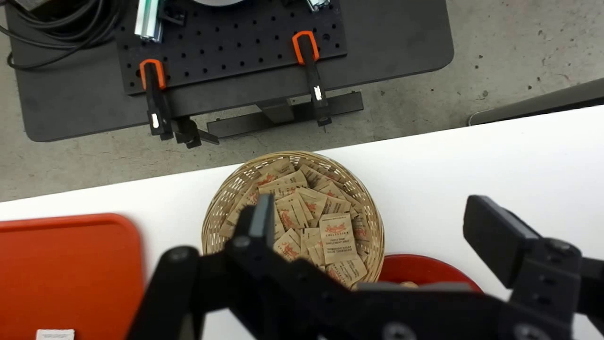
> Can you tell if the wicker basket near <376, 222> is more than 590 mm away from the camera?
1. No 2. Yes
1
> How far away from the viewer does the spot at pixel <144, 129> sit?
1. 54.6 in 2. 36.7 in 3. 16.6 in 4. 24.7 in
1
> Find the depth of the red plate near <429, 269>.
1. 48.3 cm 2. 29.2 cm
1
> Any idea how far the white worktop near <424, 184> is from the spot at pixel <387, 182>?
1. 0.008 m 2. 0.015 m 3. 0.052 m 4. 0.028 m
3
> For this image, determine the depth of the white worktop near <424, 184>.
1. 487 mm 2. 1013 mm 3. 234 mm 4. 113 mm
1
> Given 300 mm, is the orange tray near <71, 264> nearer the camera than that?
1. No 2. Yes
1
